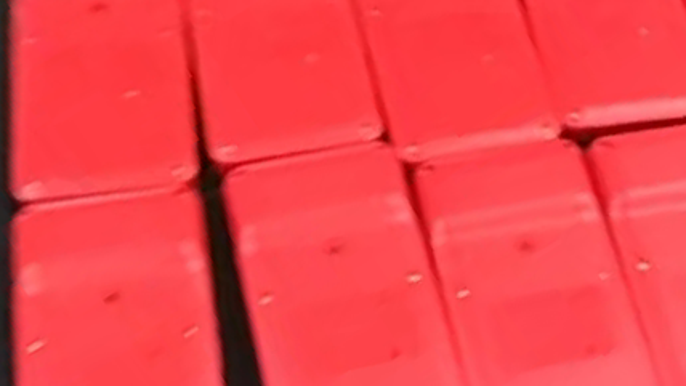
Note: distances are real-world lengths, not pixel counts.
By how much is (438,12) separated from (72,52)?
0.451 feet

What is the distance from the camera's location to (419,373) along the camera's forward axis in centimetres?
33.1

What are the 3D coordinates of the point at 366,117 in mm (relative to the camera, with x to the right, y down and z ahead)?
(9, -27, 382)

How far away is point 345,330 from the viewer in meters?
0.337

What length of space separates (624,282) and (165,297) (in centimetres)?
15.3

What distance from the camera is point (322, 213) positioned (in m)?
0.359

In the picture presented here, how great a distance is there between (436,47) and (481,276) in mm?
97

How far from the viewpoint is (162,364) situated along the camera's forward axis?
333 millimetres

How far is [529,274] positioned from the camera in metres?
0.349

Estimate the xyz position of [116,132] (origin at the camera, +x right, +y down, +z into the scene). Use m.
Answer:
(-0.080, -0.021, 0.378)

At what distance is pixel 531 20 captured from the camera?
1.332 ft

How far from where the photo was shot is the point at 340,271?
34.8cm

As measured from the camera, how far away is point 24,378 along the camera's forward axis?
1.081 ft

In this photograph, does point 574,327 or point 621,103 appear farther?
point 621,103

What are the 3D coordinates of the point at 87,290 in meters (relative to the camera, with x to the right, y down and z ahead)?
(-0.083, 0.032, 0.344)

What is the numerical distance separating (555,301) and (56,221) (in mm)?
170

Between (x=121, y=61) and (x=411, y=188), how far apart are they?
0.388 ft

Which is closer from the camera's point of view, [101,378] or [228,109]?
[101,378]

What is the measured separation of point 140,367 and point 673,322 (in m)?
0.175

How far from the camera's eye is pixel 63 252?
352mm

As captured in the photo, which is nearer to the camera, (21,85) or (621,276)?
(621,276)
